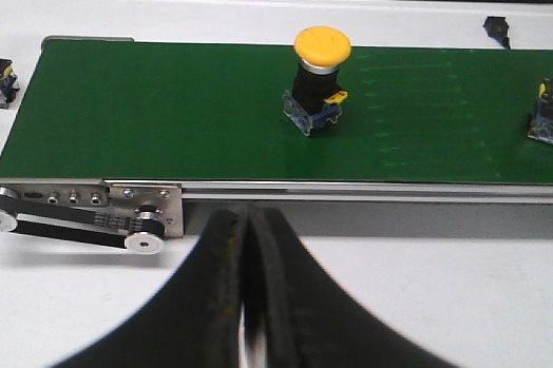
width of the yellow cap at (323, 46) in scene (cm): 3.7
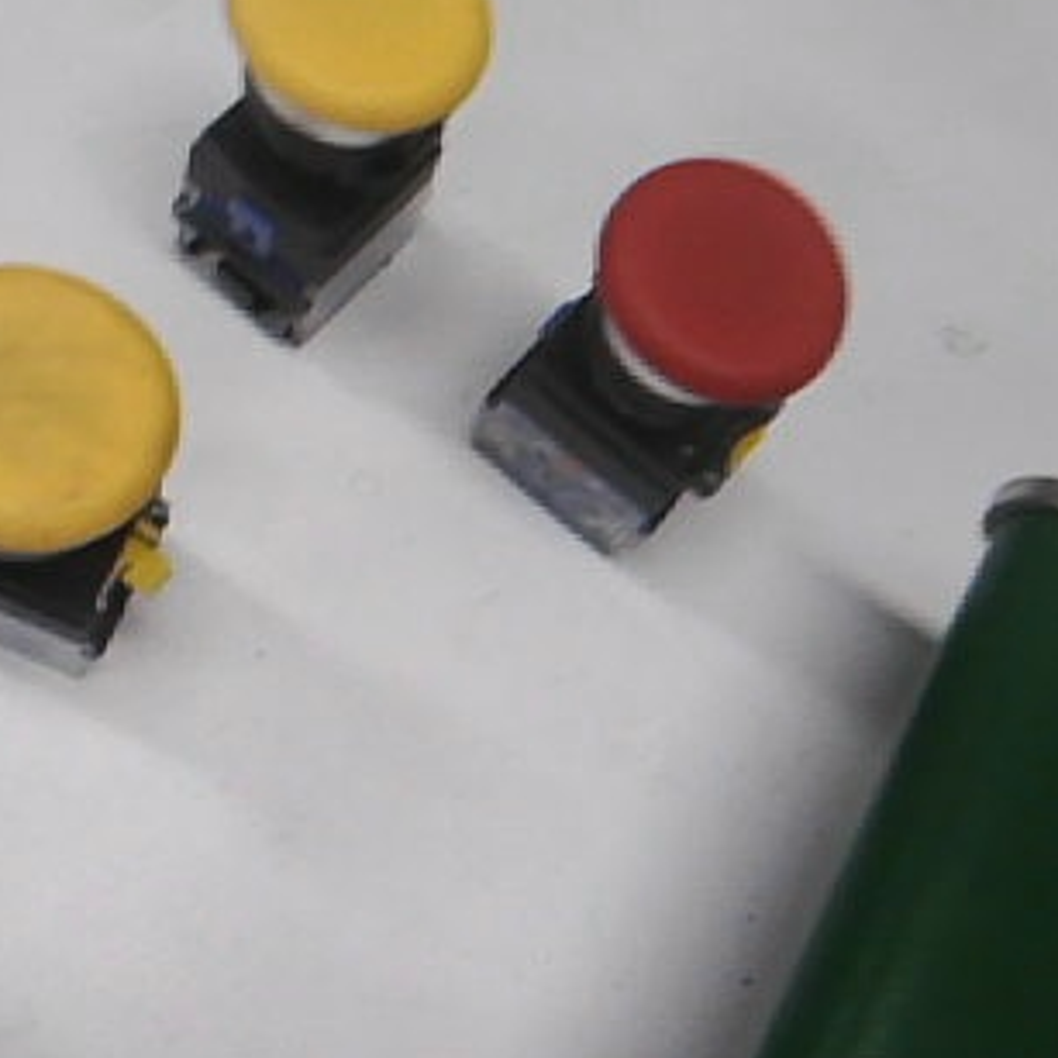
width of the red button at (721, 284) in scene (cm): 3.8
